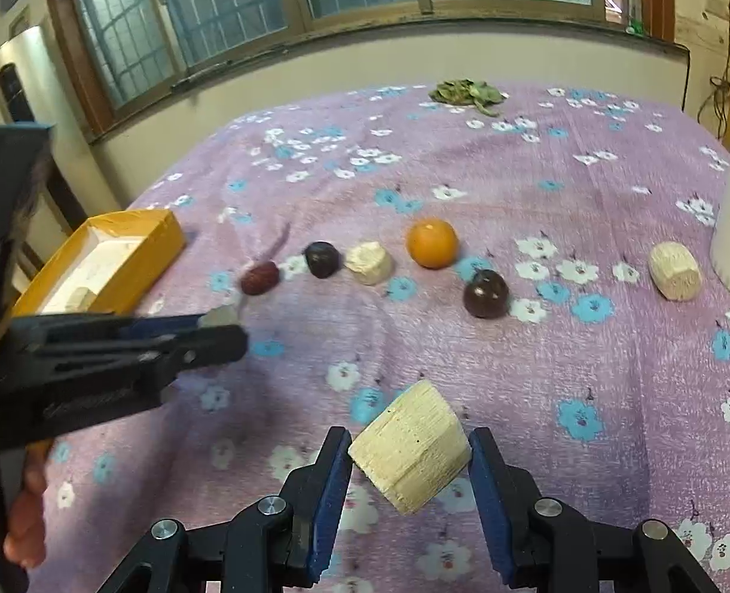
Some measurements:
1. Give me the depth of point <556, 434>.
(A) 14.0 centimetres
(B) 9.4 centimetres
A
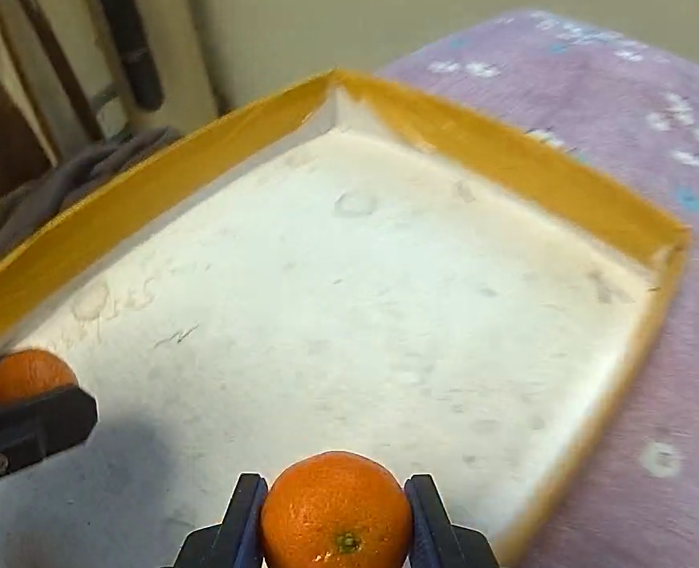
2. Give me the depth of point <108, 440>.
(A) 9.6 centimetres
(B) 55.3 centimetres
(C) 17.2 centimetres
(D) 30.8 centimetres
C
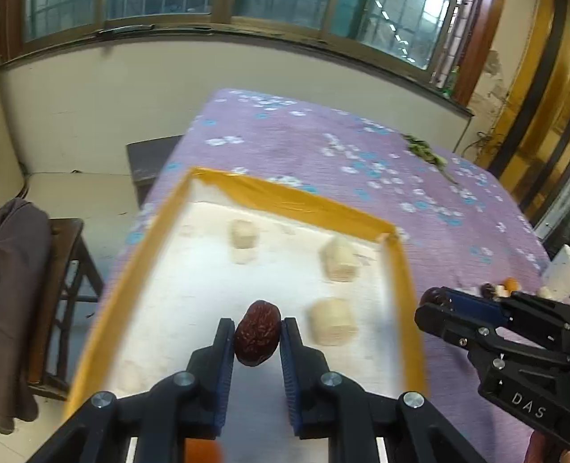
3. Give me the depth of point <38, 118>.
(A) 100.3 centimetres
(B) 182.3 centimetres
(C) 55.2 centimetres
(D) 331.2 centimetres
A
